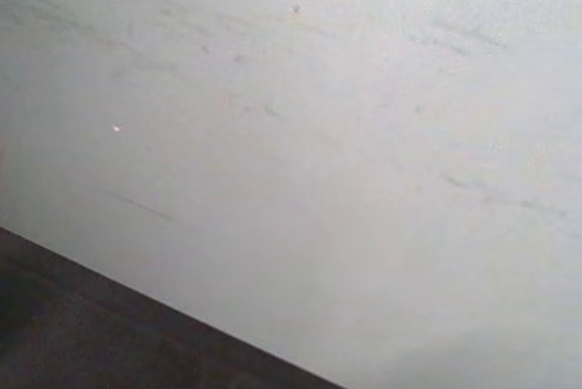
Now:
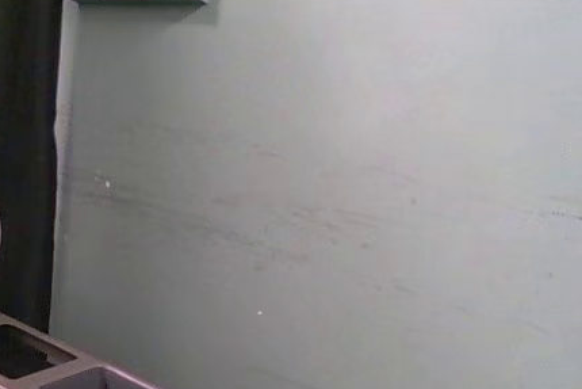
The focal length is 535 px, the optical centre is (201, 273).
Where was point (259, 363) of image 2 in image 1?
[111, 186]
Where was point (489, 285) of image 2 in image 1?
[358, 115]
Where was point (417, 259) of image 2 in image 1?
[291, 80]
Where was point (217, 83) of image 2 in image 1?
out of view
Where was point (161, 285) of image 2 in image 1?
[2, 86]
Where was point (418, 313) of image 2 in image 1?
[284, 141]
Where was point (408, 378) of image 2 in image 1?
[264, 210]
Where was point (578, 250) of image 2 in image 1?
[448, 85]
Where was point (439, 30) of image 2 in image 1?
out of view
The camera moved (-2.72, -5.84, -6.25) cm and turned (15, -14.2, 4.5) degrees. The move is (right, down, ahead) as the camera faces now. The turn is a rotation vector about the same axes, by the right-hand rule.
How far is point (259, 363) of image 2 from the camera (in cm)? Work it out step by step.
Match in image 1: (111, 186)
Lens distortion: small
With the camera's turn undone = (111, 186) rotated by (-15, 14.2, -4.5) degrees = (244, 330)
Disparity in y = 330 - 363 = -33 px
Pixels from centre = 330 - 273 = 57 px
Depth = (focal length * move down - pixels from centre * move ahead) / disparity = (535 * (-5.84) - 57 * (-6.25)) / (-33) = (-3124.4 - (-356.25)) / (-33) = -2768.15 / (-33) = 83.9 cm
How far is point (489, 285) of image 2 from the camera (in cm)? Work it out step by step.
Match in image 1: (358, 115)
Lens distortion: small
With the camera's turn undone = (358, 115) rotated by (-15, 14.2, -4.5) degrees = (497, 233)
Disparity in y = 233 - 285 = -52 px
Pixels from centre = 233 - 273 = -40 px
Depth = (focal length * move down - pixels from centre * move ahead) / disparity = (535 * (-5.84) - (-40) * (-6.25)) / (-52) = (-3124.4 - 250) / (-52) = -3374.4 / (-52) = 64.9 cm
